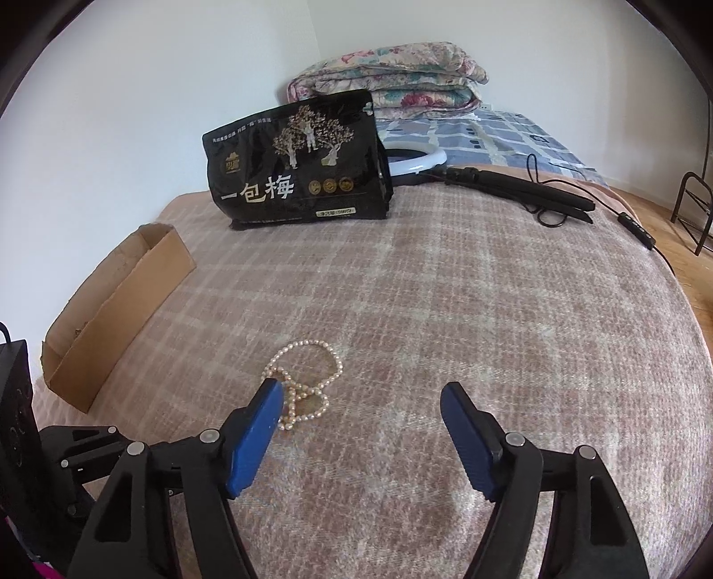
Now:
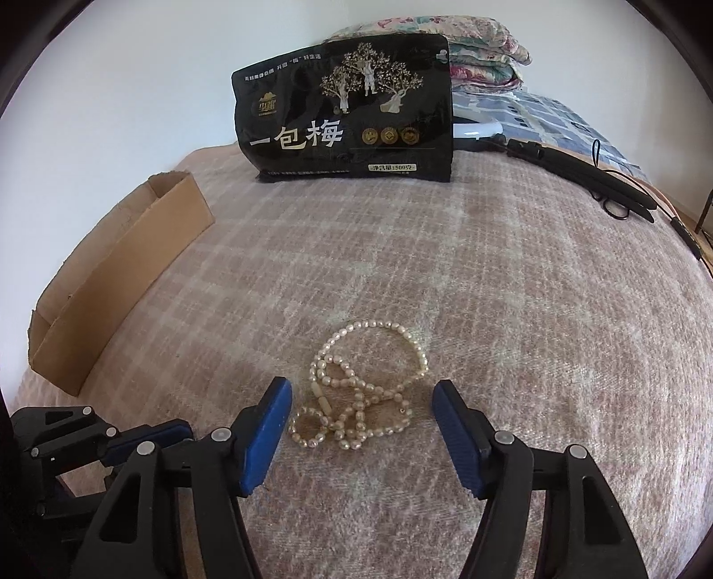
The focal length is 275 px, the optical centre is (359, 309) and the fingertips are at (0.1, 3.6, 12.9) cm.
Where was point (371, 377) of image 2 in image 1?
[302, 379]
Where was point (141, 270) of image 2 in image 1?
[138, 308]
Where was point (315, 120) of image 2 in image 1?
[271, 176]
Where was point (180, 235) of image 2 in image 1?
[169, 279]
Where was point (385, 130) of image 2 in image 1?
[326, 181]
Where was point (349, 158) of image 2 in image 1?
[300, 207]
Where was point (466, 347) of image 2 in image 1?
[374, 354]
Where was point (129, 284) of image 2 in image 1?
[129, 320]
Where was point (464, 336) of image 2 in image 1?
[373, 347]
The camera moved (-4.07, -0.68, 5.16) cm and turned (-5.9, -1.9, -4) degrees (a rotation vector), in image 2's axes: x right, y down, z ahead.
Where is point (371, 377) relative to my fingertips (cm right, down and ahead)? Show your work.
Same point in image 1: (302, 379)
Lens distortion: small
Without the rotation = (302, 379) rotated by (5.9, 1.9, 4) degrees = (309, 345)
Parallax in x = 309 - 371 = -62 px
Pixels from centre = 309 - 359 = -50 px
Depth = (focal length · move right - pixels from centre · move ahead) / parallax = (275 · (-4.07) - (-50) · 5.16) / (-62) = (-1119.25 - (-258)) / (-62) = -861.25 / (-62) = 13.9 cm
Right of the camera = (x - centre x) · depth / focal length = (371 - 359) · 13.9 / 275 = 0.6 cm
Down from the camera = (y - centre y) · depth / focal length = (377 - 309) · 13.9 / 275 = 3.4 cm
From the fingertips = (right, down, depth) - fingertips = (0.6, 3.4, 13.9) - (0.1, 3.6, 12.9) = (0.5, -0.2, 1.0) cm
Would the fingertips close on that exact spot? maybe
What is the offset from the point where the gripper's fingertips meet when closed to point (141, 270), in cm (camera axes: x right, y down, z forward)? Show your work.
Same point in image 1: (138, 308)
Lens distortion: too large to triangulate
Depth ≈ 19.6 cm
Right of the camera ≈ -20.6 cm
Down from the camera ≈ -3.7 cm
From the fingertips = (right, down, depth) - fingertips = (-20.6, -3.7, 19.6) - (0.1, 3.6, 12.9) = (-20.7, -7.3, 6.7) cm
Would the fingertips close on that exact spot? no
